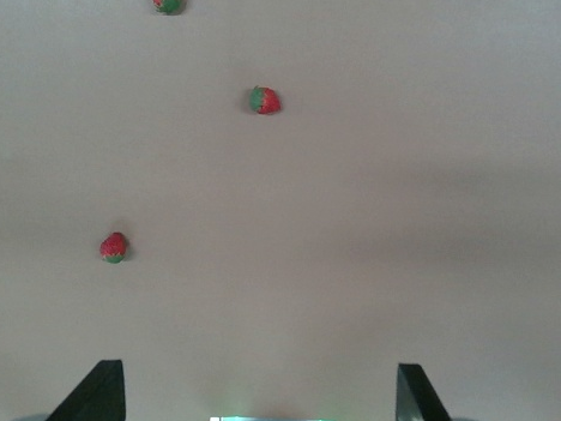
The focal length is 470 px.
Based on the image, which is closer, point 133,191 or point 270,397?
point 133,191

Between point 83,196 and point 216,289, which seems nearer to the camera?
point 83,196

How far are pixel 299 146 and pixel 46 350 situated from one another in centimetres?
47.2

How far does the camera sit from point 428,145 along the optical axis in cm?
58.2

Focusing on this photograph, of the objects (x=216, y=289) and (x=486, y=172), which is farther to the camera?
(x=216, y=289)

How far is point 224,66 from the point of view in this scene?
0.552 metres

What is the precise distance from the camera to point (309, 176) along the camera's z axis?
59.6 centimetres

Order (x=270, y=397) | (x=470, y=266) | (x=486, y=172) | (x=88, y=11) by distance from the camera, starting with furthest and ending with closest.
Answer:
(x=270, y=397) > (x=470, y=266) > (x=486, y=172) > (x=88, y=11)

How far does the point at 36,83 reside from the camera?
560 mm

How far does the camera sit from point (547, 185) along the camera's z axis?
0.597m

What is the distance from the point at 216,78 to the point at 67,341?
0.434 m

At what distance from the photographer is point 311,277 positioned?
643 mm

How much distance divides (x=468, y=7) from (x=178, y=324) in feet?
1.833

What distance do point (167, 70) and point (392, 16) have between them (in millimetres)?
273

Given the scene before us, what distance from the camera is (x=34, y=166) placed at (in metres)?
0.594

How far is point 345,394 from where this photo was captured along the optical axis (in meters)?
0.708

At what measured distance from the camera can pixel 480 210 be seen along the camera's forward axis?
610mm

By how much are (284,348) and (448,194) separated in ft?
1.046

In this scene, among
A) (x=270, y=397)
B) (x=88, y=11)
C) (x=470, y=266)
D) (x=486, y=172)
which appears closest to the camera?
(x=88, y=11)

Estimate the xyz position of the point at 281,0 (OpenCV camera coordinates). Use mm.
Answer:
(1, -241, 528)

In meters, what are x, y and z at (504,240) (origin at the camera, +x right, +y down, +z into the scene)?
(0.306, 0.041, 0.623)

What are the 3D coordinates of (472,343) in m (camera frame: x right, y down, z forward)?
(0.285, 0.197, 0.678)

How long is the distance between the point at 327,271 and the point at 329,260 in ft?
0.053
